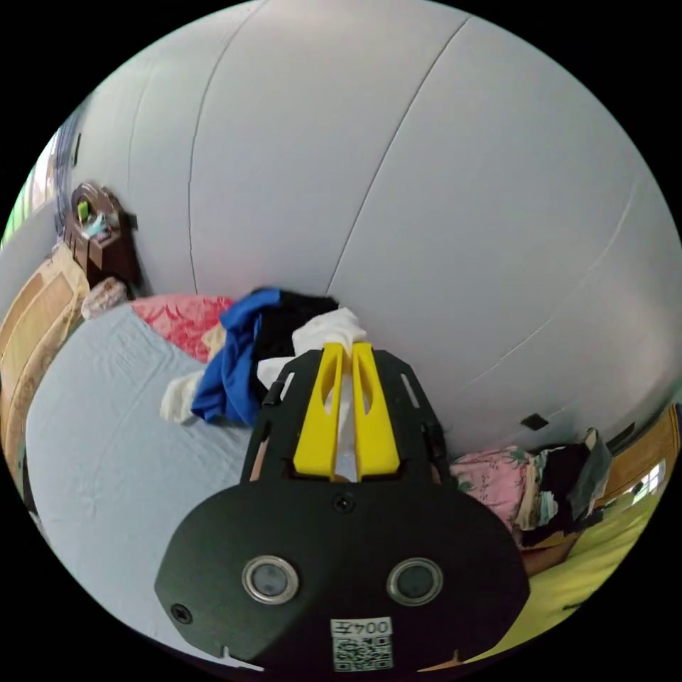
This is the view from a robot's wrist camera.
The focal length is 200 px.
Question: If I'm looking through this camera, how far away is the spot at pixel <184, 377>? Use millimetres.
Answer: 454 mm

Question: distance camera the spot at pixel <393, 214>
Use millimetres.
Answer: 431 mm

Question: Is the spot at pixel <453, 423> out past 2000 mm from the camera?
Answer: no

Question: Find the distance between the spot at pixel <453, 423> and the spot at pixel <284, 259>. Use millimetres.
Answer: 1096 mm

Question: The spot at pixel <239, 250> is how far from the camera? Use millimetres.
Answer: 623 mm

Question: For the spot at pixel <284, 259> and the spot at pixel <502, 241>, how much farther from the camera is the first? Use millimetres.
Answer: 233 mm

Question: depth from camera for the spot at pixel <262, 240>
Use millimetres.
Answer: 577 mm

